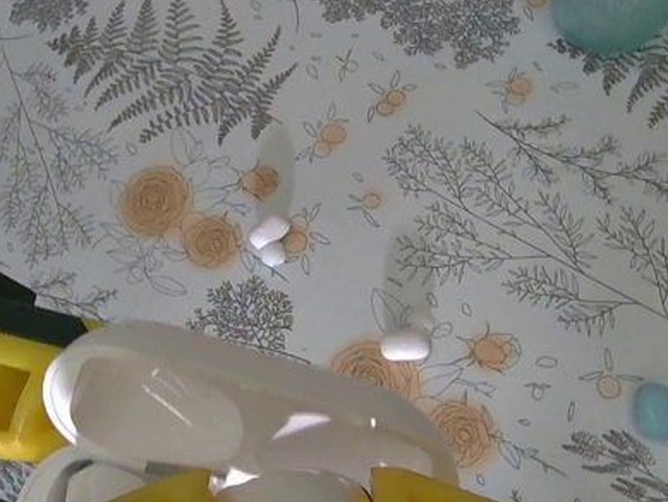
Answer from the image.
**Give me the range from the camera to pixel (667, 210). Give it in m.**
0.308

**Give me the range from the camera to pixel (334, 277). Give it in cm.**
31.8

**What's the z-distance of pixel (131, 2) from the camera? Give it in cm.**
39.9

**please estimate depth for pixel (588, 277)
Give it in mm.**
302

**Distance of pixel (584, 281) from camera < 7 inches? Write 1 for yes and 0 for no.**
0

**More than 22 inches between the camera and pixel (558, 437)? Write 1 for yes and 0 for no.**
0

